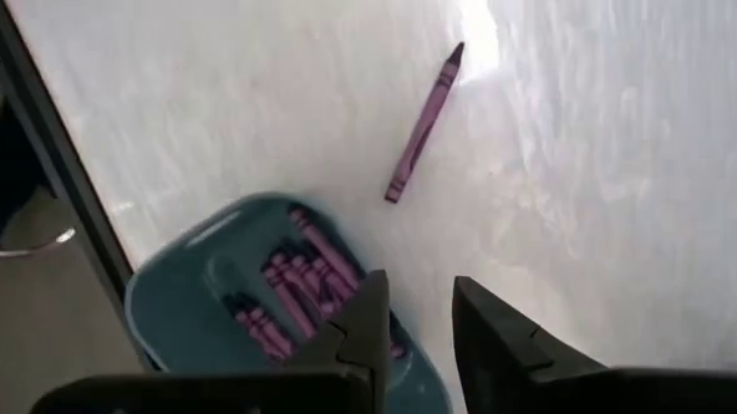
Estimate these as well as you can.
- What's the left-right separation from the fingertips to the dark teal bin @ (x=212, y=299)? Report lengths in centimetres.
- I'd say 11.2 cm left.
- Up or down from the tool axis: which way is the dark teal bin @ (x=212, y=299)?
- You'd move down.
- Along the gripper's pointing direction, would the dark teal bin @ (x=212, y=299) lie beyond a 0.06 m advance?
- Yes.
